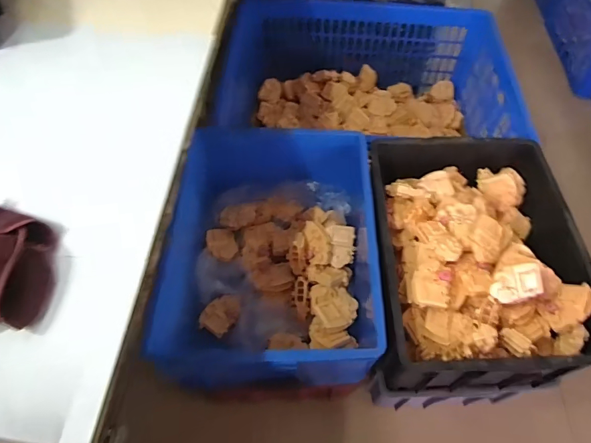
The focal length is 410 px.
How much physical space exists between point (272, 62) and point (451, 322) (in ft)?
3.42

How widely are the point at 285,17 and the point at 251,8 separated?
11.1 cm

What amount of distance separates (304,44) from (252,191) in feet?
2.12

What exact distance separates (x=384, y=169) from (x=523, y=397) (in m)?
0.71

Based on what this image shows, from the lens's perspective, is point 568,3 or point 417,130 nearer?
point 417,130

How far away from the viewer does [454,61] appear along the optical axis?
140.4 cm

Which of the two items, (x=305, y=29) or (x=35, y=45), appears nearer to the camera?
(x=35, y=45)

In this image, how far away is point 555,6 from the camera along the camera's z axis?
189.6cm

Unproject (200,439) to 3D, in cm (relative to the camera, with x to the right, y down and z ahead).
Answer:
(-23.6, 55.0, 105.9)

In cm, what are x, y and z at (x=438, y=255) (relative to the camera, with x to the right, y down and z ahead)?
(28.7, 6.9, 80.1)

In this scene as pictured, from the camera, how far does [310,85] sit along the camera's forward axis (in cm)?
140.8

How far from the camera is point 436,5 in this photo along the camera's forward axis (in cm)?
131.3

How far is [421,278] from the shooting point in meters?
0.77

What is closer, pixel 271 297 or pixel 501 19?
pixel 271 297

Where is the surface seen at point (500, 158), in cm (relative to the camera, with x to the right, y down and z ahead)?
(49.6, -15.3, 95.3)

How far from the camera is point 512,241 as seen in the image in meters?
0.83

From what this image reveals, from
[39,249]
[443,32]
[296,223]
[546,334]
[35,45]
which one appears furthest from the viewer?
[443,32]

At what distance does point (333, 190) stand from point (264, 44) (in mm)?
601

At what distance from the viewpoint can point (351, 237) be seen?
91.2 centimetres

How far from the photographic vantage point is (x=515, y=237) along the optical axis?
2.777ft

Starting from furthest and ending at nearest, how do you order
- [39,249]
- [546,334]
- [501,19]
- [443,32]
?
1. [501,19]
2. [443,32]
3. [546,334]
4. [39,249]

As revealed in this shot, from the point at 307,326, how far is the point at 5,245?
59.6 cm

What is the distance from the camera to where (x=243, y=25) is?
1.24 m
